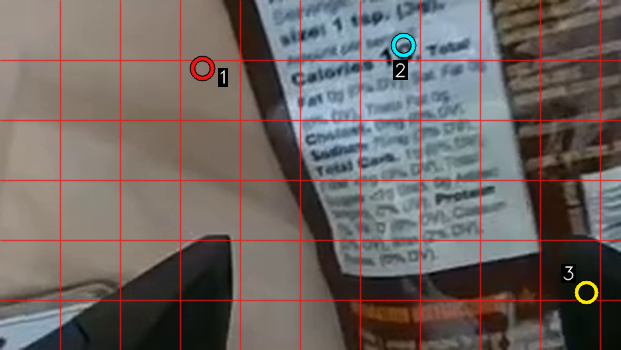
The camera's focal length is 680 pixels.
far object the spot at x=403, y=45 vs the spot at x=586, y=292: spot at x=403, y=45
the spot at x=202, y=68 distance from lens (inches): 4.9
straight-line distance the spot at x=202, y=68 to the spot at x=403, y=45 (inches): 1.5
